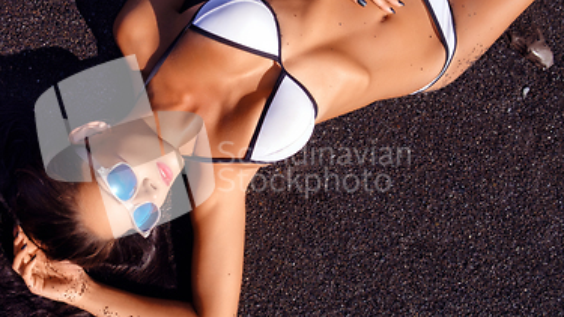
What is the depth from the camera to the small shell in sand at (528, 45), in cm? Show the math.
Edge pixels: (509, 30), (553, 63)
Physical size across the view ≈ 37.1 cm
Size in the image = sqrt((553 - 509)^2 + (63 - 30)^2) = 55 px
Focal length ≈ 430 px
Depth = focal length * physical size / size in the image = 430 * 37.1 / 55 = 290.1 cm
